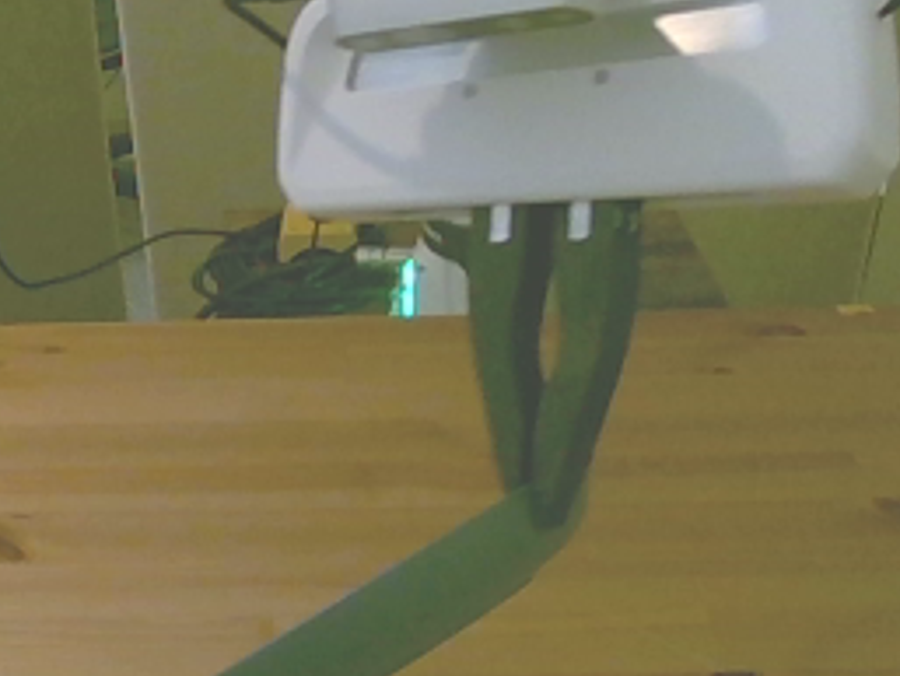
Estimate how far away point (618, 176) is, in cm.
39.8
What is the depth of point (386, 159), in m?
0.45
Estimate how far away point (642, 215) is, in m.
0.42
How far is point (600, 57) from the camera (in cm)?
40.0
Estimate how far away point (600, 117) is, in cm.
40.0
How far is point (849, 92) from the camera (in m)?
0.36
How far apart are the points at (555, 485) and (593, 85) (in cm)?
12.1
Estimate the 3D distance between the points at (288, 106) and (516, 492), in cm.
15.5
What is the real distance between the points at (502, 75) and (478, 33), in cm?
1.9
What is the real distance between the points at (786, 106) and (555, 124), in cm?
6.9
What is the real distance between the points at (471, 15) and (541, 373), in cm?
11.5
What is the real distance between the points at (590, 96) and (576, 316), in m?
0.07
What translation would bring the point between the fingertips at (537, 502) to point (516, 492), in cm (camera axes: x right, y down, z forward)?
-0.8, -0.4, -0.7
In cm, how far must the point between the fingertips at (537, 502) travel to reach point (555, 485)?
1.5
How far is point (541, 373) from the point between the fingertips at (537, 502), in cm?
4.3
